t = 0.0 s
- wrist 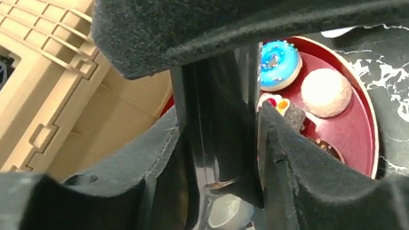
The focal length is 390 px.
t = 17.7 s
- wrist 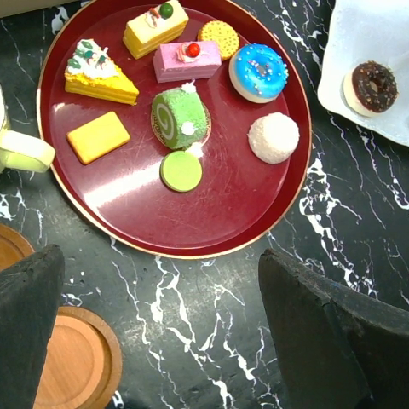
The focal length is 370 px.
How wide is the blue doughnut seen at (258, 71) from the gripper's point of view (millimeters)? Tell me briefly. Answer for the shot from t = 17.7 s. The width of the blue doughnut seen at (258, 71) is 67 mm.
